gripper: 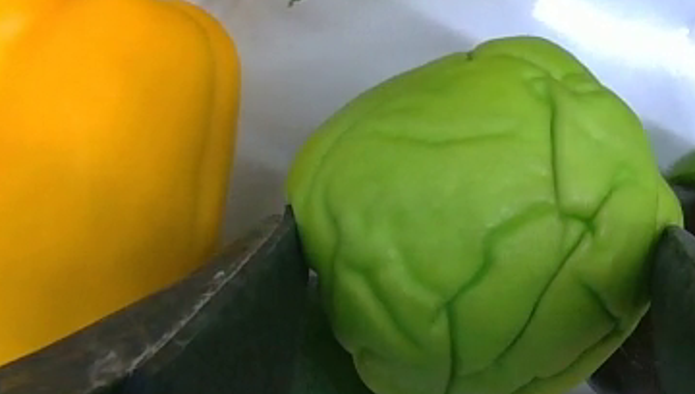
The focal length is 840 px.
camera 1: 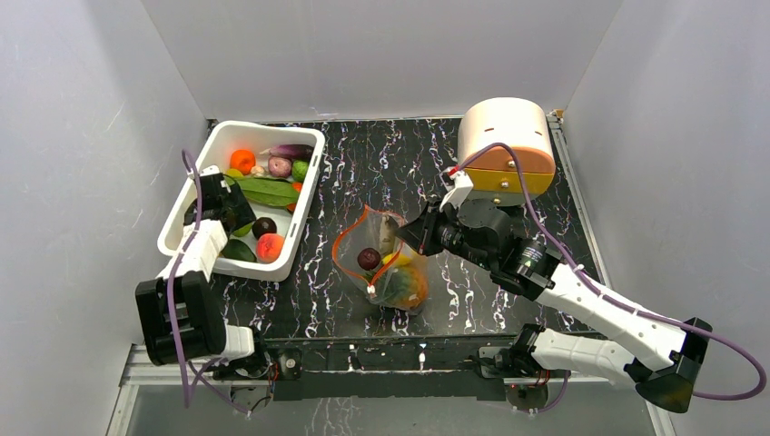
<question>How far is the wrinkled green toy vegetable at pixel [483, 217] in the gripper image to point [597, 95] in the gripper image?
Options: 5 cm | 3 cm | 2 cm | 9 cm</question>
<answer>3 cm</answer>
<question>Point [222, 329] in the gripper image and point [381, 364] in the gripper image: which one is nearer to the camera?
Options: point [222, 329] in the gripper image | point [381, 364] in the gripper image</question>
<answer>point [222, 329] in the gripper image</answer>
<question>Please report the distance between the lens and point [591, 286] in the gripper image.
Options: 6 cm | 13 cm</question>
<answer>13 cm</answer>
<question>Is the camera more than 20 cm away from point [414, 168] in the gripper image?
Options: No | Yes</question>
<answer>No</answer>
